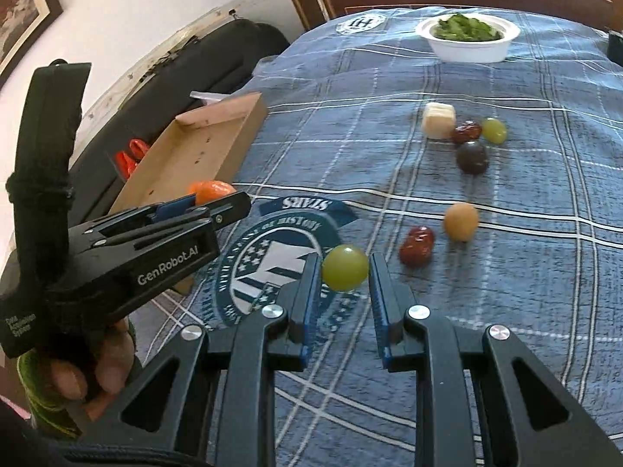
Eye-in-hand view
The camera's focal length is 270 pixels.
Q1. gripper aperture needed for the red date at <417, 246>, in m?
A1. 0.021 m

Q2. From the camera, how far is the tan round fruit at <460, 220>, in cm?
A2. 16.0 cm

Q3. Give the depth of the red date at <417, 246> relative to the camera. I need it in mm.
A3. 162 mm

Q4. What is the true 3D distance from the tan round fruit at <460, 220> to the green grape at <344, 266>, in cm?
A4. 8.9 cm

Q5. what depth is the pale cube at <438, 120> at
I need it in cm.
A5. 22.4 cm

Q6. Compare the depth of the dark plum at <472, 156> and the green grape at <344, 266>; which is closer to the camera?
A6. the green grape

